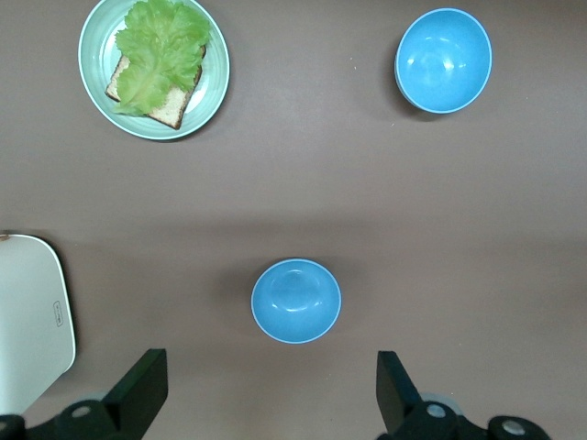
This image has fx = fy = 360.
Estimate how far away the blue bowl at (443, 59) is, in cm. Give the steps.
Real span ≈ 13.4 cm
Opposite edges: (399, 45), (489, 76)
Apparent span = √((489 − 399)² + (76 − 45)²) = 95 px
Depth = focal length × real span ÷ apparent span = 360 × 13.4 ÷ 95 = 50.8 cm
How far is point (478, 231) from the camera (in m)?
0.587
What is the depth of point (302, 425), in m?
0.638
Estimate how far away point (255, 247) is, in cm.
56.9
